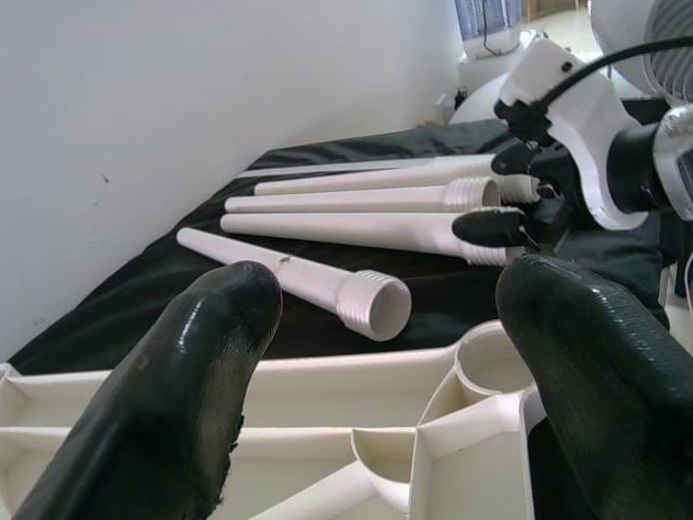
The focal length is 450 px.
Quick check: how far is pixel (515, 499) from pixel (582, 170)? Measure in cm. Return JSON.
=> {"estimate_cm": 20}
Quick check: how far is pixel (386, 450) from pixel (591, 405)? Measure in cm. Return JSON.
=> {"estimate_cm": 19}
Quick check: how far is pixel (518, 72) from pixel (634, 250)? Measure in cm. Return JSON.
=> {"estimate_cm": 16}
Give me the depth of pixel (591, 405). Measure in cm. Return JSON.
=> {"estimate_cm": 7}
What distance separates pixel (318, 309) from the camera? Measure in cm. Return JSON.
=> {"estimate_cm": 38}
